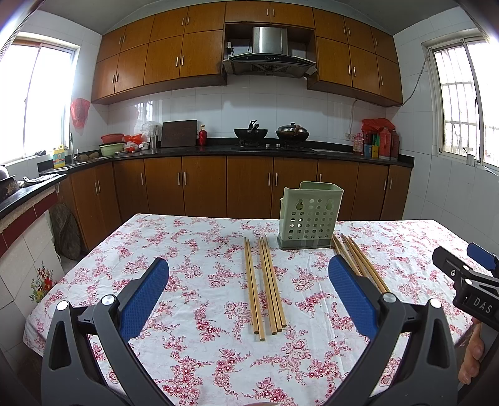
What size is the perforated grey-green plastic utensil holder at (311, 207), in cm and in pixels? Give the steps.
Actual span ≈ 15.2 cm
Opposite edges: (307, 248), (313, 181)
Span in the image = √((313 - 307)² + (248 - 181)²) = 67 px
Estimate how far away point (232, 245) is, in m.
0.42
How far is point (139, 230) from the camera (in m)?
0.45
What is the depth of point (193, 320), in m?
0.22
